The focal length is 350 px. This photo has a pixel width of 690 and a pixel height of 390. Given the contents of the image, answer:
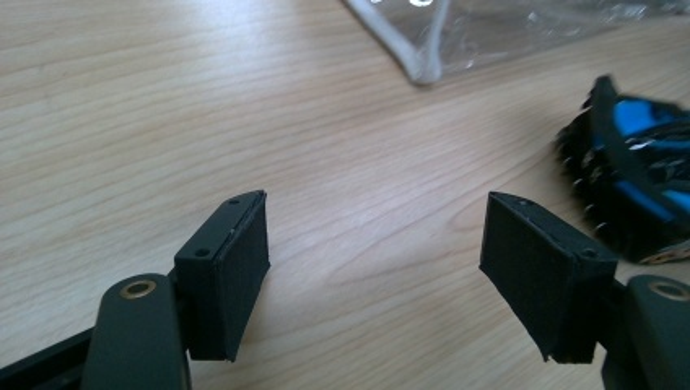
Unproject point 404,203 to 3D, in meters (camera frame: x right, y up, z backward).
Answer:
(0.022, -0.003, -0.134)

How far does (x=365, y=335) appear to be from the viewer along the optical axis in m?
0.108

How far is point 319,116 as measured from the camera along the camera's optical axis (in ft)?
0.482

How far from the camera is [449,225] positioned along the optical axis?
0.133 metres

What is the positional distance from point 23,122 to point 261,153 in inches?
3.17

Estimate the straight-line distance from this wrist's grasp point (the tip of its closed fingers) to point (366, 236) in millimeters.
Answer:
13

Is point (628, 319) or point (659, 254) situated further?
point (659, 254)

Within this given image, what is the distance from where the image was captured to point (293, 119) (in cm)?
14.4

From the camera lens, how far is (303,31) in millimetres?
172

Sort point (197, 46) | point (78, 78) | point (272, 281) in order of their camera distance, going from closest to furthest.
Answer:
point (272, 281) → point (78, 78) → point (197, 46)

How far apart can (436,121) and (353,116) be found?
0.039 meters

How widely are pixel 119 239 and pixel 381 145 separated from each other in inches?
3.88

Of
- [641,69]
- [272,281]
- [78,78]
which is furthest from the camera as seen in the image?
[641,69]

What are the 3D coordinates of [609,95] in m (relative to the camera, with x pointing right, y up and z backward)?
(0.101, 0.039, -0.134)

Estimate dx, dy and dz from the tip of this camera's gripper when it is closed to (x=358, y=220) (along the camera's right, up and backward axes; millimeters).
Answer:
(-5, -1, -13)

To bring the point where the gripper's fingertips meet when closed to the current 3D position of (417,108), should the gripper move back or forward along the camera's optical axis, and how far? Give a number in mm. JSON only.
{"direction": "forward", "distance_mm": 47}

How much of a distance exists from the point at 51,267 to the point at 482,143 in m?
0.162

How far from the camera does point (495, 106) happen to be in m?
0.172

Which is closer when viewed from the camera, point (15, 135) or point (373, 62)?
point (15, 135)

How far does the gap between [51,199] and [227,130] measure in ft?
0.194

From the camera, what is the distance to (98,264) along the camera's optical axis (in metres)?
0.103

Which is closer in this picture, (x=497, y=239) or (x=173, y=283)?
(x=173, y=283)

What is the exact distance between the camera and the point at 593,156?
0.131 m

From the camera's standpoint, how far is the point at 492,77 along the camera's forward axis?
0.184 m

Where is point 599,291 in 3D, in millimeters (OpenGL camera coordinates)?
(46, -17, -63)

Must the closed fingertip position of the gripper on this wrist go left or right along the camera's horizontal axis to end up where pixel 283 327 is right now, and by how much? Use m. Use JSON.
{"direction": "left", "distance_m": 0.028}

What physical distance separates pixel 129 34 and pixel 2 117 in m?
0.057
